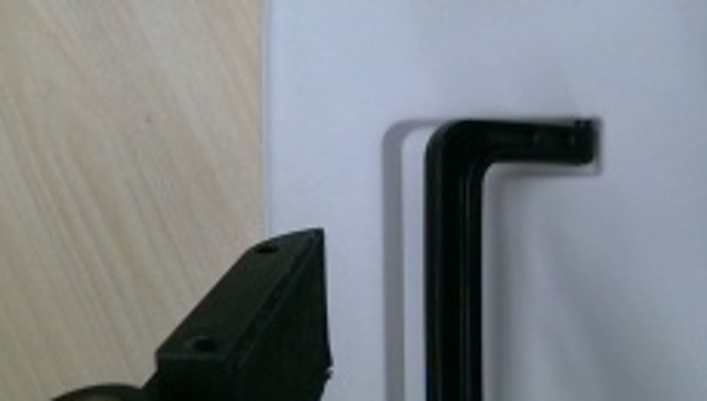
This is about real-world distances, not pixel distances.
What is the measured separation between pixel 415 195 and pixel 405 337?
39 mm

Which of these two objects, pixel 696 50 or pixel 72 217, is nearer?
pixel 696 50

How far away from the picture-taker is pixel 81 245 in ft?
0.77

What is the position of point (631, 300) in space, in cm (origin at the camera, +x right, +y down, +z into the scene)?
(7.4, 2.7, 17.0)

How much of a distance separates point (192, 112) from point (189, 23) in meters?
0.03

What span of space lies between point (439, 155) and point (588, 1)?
61 mm

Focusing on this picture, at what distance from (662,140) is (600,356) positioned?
60 millimetres

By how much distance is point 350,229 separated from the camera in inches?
7.41

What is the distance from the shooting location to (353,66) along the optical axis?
186 mm

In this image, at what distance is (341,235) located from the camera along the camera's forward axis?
18.9cm

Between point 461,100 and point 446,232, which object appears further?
point 461,100

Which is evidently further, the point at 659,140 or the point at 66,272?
the point at 66,272

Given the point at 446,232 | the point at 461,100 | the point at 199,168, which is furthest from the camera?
the point at 199,168

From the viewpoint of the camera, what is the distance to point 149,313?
0.753 ft

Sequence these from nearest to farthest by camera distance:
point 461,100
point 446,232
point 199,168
point 446,232 < point 461,100 < point 199,168

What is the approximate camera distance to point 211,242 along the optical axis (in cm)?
22.5

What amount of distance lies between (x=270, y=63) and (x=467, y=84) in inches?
2.18

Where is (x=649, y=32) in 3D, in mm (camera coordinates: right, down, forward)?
(78, -45, 169)

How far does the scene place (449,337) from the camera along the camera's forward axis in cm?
15.8

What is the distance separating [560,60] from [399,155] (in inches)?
1.97

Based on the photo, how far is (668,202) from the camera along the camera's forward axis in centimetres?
16.8

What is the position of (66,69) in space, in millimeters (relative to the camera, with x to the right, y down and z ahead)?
(-91, -42, 234)

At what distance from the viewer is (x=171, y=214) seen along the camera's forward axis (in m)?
0.23
